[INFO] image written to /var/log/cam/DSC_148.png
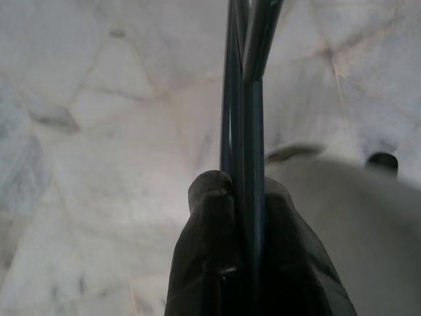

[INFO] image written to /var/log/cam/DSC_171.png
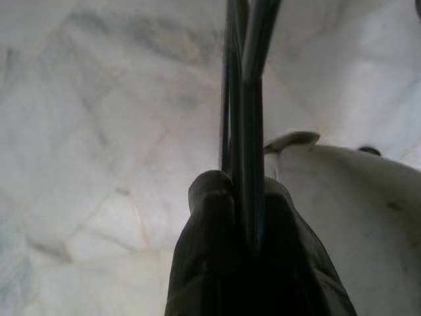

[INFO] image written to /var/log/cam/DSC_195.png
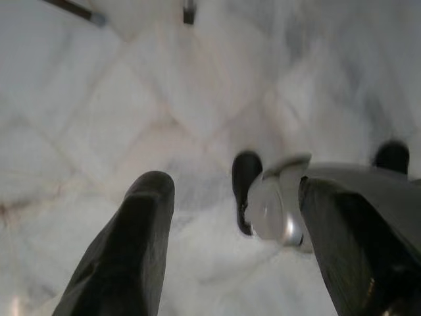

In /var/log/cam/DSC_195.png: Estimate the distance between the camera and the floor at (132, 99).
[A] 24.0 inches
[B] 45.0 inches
A
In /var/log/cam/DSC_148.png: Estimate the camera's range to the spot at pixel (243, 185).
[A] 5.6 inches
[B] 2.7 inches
B
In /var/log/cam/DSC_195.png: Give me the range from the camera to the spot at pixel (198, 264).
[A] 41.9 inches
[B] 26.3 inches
B
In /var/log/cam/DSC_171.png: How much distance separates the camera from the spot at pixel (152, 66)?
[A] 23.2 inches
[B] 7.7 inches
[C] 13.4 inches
A
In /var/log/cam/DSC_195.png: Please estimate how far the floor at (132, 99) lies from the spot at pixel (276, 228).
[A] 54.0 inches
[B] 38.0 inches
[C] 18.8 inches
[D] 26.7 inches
C
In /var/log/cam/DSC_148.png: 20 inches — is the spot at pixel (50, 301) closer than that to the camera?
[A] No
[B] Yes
A
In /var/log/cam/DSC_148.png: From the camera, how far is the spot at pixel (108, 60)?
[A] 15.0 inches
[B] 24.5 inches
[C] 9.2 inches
B
